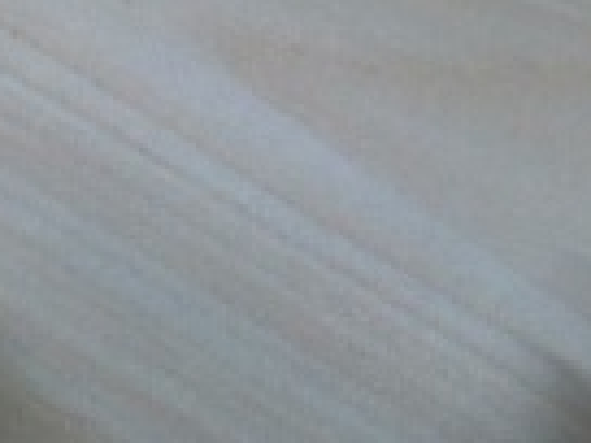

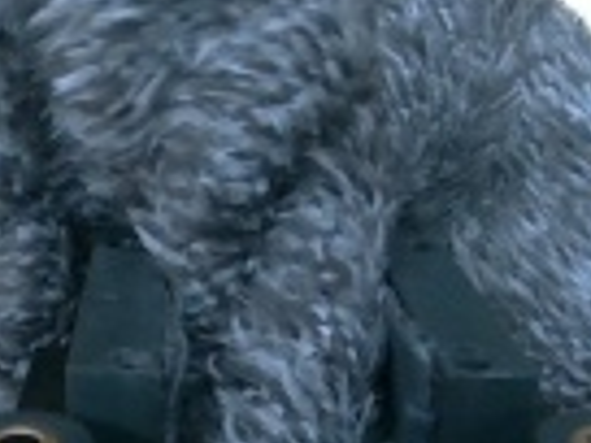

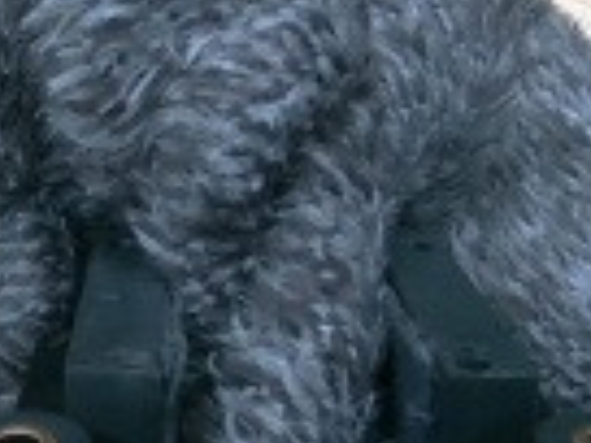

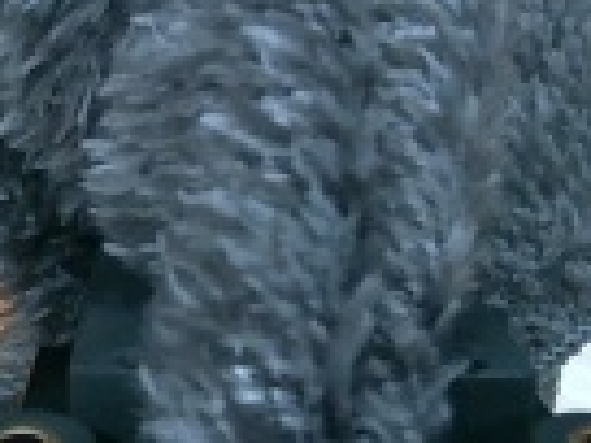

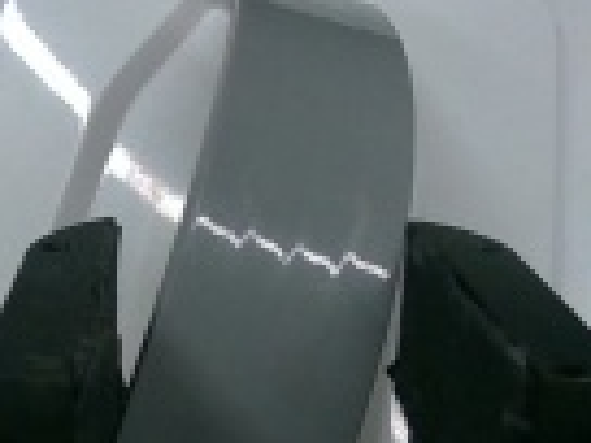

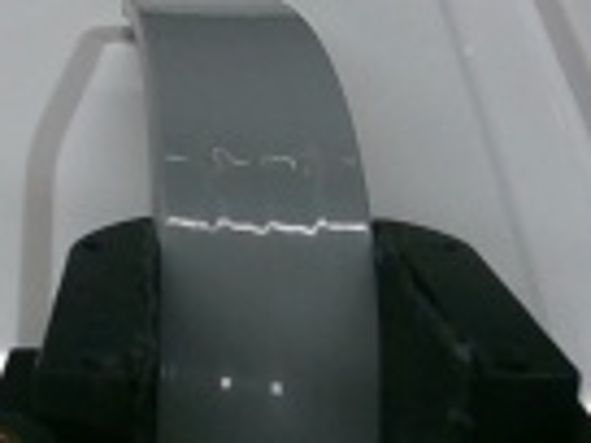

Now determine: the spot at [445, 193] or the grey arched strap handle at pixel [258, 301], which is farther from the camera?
The spot at [445, 193]
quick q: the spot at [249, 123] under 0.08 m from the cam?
No
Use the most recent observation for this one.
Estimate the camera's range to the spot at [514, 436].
Roughly 0.077 m
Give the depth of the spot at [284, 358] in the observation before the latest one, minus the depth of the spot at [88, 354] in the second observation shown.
0.030 m
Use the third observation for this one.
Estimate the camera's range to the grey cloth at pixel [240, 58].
Roughly 0.085 m
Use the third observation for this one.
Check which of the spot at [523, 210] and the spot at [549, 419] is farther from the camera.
The spot at [523, 210]
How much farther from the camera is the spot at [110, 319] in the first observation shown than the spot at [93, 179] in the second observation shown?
0.024 m
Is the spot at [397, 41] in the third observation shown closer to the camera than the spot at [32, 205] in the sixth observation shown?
Yes
